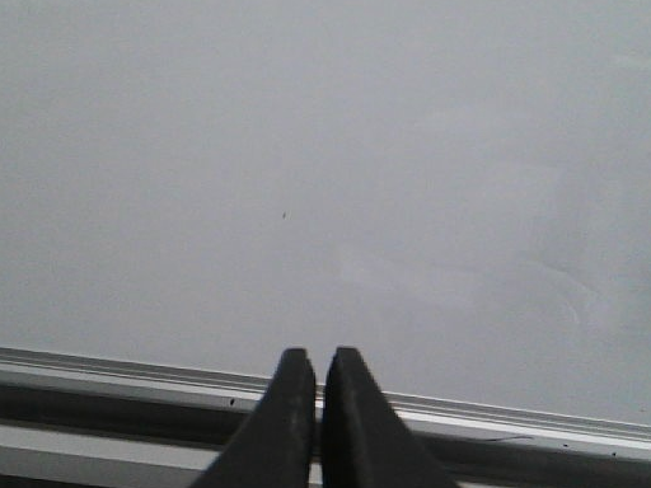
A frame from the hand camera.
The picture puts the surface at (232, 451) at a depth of 0.079 m.
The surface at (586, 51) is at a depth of 0.248 m.
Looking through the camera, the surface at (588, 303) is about 0.291 m away.
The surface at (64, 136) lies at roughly 0.265 m from the camera.
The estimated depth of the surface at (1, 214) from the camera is 0.277 m.
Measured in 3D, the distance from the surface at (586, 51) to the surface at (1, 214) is 0.256 m.
